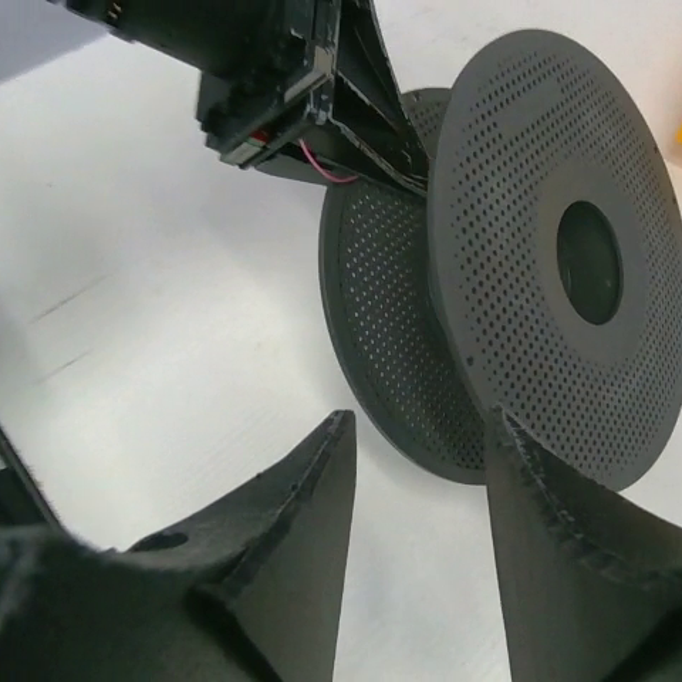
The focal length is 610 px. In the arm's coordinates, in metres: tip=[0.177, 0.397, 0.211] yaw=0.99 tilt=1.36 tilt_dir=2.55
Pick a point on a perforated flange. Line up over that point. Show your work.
Perforated flange: at (385, 330)
Going straight down, the gripper lands at: (413, 540)
Gap right in the picture ≈ -0.012 m
Gap up in the picture ≈ 0.072 m
Picture right, in the arm's axes = (cos(yaw), sin(yaw)) = (cos(0.99), sin(0.99)) = (0.549, 0.836)
Picture up, in the arm's axes = (-sin(yaw), cos(yaw)) = (-0.836, 0.549)
Move = gap right · picture right + gap up · picture up = -0.012 · (0.549, 0.836) + 0.072 · (-0.836, 0.549) = (-0.067, 0.029) m
Target = tip + move = (0.177, 0.397) + (-0.067, 0.029) = (0.110, 0.426) m
Length of the move = √((-0.067)² + 0.029²) = 0.073 m
Lined up already (within 0.02 m)? 0.073 ≥ 0.02, so no
